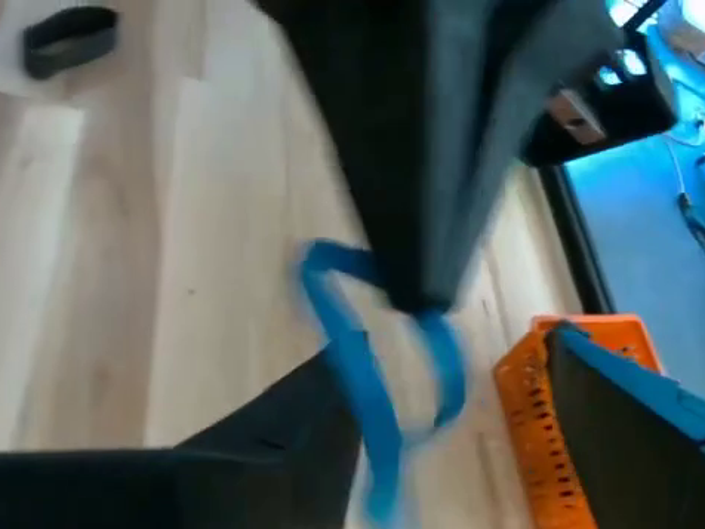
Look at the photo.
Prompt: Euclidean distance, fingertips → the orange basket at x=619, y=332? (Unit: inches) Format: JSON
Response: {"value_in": 10.6}

